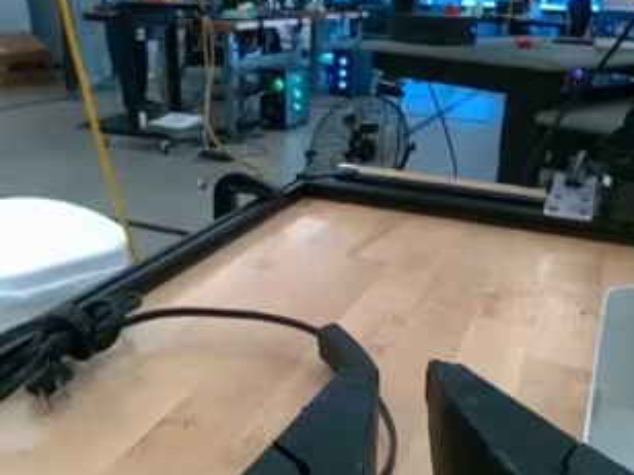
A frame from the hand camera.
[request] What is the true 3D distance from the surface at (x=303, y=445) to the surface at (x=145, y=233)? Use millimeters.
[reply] It's about 2830 mm.
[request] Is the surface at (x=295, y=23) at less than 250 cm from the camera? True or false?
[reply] false
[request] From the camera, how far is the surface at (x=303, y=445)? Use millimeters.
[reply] I'd estimate 74 mm.
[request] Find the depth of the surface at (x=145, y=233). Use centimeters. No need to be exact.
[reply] 281 cm from the camera.
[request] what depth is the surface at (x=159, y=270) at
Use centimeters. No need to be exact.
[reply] It's 57 cm away.
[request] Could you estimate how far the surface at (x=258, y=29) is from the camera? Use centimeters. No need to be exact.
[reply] Approximately 432 cm.
